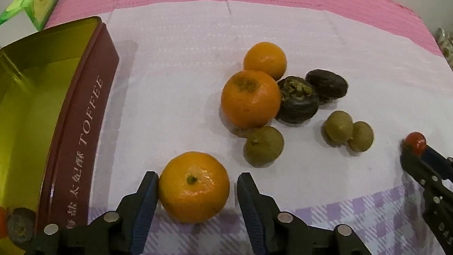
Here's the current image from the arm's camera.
The loose orange at x=194, y=188 is the destination. Which way should the gold toffee tin at x=74, y=110 be pushed: left or right?
right

If the robot picked up the loose orange at x=194, y=188 and carried it over to the gold toffee tin at x=74, y=110, would it move up or down in the image?
up

Would you say the loose orange at x=194, y=188 is narrower than 90 mm?
Yep.

